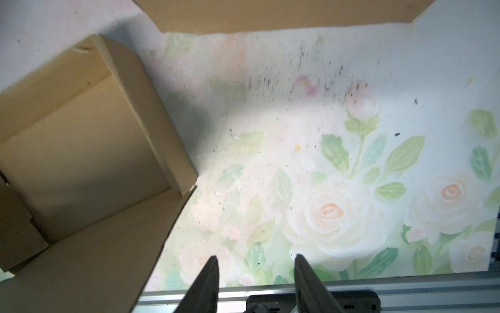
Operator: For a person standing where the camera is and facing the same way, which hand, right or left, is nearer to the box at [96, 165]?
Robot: left
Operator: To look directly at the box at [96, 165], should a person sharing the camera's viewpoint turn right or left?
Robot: left
